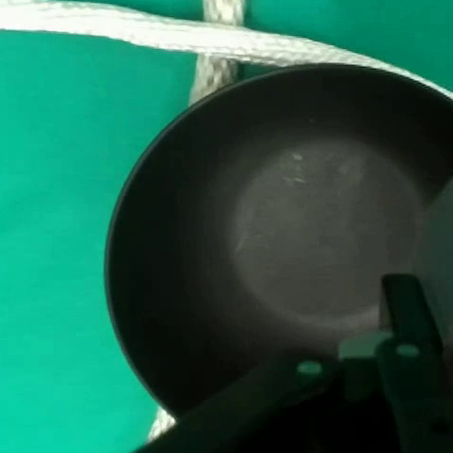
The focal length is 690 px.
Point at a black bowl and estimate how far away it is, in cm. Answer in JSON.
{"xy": [286, 181], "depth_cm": 31.2}
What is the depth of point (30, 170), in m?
0.323
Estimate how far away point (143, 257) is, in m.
0.285
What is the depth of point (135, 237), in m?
0.274
